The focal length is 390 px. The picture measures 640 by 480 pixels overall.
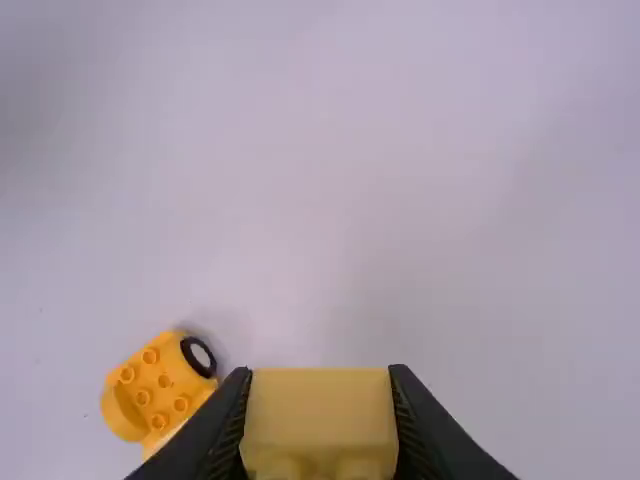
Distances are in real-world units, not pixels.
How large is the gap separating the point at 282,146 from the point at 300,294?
0.094m

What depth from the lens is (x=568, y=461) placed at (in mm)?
212

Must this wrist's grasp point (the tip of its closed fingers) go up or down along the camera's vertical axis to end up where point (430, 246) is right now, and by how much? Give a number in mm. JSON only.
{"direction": "up", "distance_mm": 34}

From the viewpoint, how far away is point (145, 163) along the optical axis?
256 millimetres

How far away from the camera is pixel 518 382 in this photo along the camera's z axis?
0.719 ft

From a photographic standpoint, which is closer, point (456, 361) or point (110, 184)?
point (456, 361)

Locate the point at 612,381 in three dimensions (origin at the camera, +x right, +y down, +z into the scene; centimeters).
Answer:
(16.1, 7.6, 21.4)

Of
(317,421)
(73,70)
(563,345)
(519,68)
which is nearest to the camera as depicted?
(317,421)

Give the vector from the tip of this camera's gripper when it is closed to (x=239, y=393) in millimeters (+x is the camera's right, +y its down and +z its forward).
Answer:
(-17, -5, -18)

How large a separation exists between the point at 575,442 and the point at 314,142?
22.7cm

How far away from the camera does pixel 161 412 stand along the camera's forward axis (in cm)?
21.4

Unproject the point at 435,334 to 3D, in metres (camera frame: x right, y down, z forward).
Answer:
(0.066, 0.052, 0.227)

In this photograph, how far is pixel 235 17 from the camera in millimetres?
262

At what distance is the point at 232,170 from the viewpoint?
0.250 metres

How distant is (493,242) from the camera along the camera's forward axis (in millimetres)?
229

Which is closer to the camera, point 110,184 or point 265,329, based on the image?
point 265,329

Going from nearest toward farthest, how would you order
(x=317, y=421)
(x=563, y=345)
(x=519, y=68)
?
(x=317, y=421)
(x=563, y=345)
(x=519, y=68)

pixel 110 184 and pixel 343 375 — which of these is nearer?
pixel 343 375

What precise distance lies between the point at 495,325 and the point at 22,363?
0.966ft

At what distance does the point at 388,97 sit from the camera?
24.5 centimetres

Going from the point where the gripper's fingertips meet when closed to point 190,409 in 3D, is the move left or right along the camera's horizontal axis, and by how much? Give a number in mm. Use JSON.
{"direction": "left", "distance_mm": 71}

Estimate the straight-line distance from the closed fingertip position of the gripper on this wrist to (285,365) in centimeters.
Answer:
14.5

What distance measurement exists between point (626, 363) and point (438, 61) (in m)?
0.207

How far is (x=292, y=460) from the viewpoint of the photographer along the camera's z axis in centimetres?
7.7

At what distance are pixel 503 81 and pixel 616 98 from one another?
0.066 meters

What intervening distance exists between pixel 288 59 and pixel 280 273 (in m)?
0.139

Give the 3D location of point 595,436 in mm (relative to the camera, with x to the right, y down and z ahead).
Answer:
(150, 105, 212)
